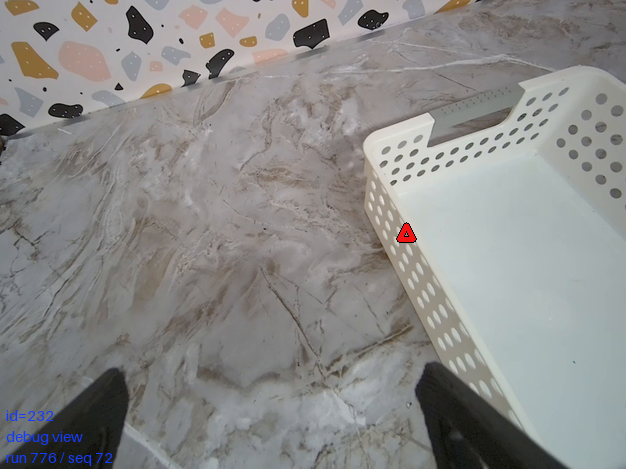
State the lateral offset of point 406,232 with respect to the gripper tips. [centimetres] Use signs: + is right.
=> 10.0
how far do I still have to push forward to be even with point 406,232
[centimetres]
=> 12.7
